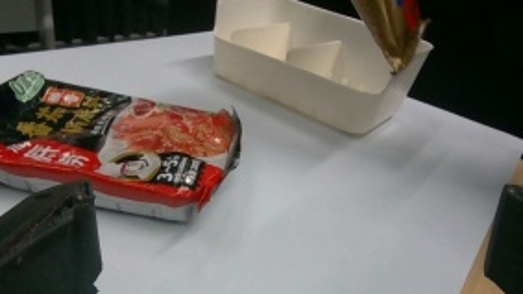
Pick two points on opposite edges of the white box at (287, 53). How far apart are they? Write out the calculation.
True size ≈ 23.8 cm
Opposite edges: (214, 29), (405, 93)
Size in pixels = √((405 − 214)² + (93 − 29)²) = 201 px
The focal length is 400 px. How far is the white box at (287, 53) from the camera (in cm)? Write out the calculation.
Distance = focal length × true size / size in pixels = 400 × 23.8 / 201 = 47.4 cm
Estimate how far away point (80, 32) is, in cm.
235.5
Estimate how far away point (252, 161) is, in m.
0.351
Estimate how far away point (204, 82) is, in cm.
48.8
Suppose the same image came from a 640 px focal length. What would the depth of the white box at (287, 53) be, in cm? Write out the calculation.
Distance = focal length × true size / size in pixels = 640 × 23.8 / 201 = 75.8 cm
